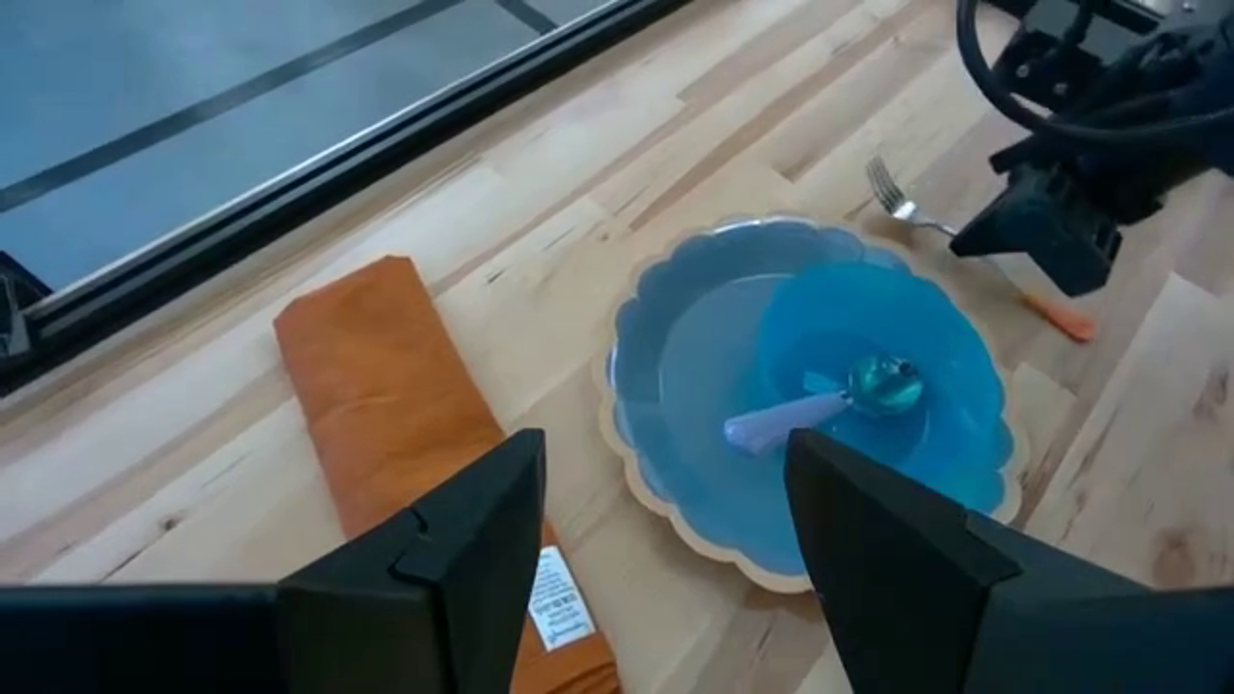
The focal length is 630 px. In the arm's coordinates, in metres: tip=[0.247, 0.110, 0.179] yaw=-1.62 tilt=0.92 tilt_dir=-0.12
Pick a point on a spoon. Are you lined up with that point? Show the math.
Spoon: pixel (884, 388)
Spot straight below the gripper: (609, 635)
Offset right in the picture ≈ 0.139 m
Offset up in the picture ≈ 0.114 m
Picture right, in the arm's axes = (cos(yaw), sin(yaw)) = (cos(-1.62), sin(-1.62)) = (-0.049, -0.999)
Picture up, in the arm's axes = (-sin(yaw), cos(yaw)) = (0.999, -0.049)
Move = offset right × picture right + offset up × picture up = 0.139 × (-0.049, -0.999) + 0.114 × (0.999, -0.049) = (0.107, -0.144) m
New position = tip + move = (0.247, 0.110) + (0.107, -0.144) = (0.354, -0.034) m
Length of the move = √(0.107² + (-0.144)²) = 0.179 m
Lined up (within 0.02 m)? 0.179 ≥ 0.02, so no
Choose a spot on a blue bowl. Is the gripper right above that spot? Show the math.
Blue bowl: pixel (851, 311)
Spot straight below the gripper: (609, 635)
Offset right in the picture ≈ 0.129 m
Offset up in the picture ≈ 0.161 m
Picture right, in the arm's axes = (cos(yaw), sin(yaw)) = (cos(-1.62), sin(-1.62)) = (-0.049, -0.999)
Picture up, in the arm's axes = (-sin(yaw), cos(yaw)) = (0.999, -0.049)
Move = offset right × picture right + offset up × picture up = 0.129 × (-0.049, -0.999) + 0.161 × (0.999, -0.049) = (0.155, -0.137) m
New position = tip + move = (0.247, 0.110) + (0.155, -0.137) = (0.402, -0.027) m
Length of the move = √(0.155² + (-0.137)²) = 0.207 m
Lined up (within 0.02 m)? 0.207 ≥ 0.02, so no
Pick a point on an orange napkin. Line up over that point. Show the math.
Orange napkin: pixel (392, 401)
Spot straight below the gripper: (609, 635)
Offset right in the picture ≈ -0.106 m
Offset up in the picture ≈ 0.098 m
Picture right, in the arm's axes = (cos(yaw), sin(yaw)) = (cos(-1.62), sin(-1.62)) = (-0.049, -0.999)
Picture up, in the arm's axes = (-sin(yaw), cos(yaw)) = (0.999, -0.049)
Move = offset right × picture right + offset up × picture up = -0.106 × (-0.049, -0.999) + 0.098 × (0.999, -0.049) = (0.103, 0.101) m
New position = tip + move = (0.247, 0.110) + (0.103, 0.101) = (0.350, 0.211) m
Length of the move = √(0.103² + 0.101²) = 0.144 m
Already lined up (within 0.02 m)? 0.144 ≥ 0.02, so no
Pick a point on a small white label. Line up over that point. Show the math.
Small white label: pixel (560, 608)
Spot straight below the gripper: (609, 635)
Offset right in the picture ≈ -0.022 m
Offset up in the picture ≈ 0.007 m
Picture right, in the arm's axes = (cos(yaw), sin(yaw)) = (cos(-1.62), sin(-1.62)) = (-0.049, -0.999)
Picture up, in the arm's axes = (-sin(yaw), cos(yaw)) = (0.999, -0.049)
Move = offset right × picture right + offset up × picture up = -0.022 × (-0.049, -0.999) + 0.007 × (0.999, -0.049) = (0.008, 0.022) m
New position = tip + move = (0.247, 0.110) + (0.008, 0.022) = (0.255, 0.132) m
Length of the move = √(0.008² + 0.022²) = 0.023 m
Already lined up (within 0.02 m)? 0.023 ≥ 0.02, so no
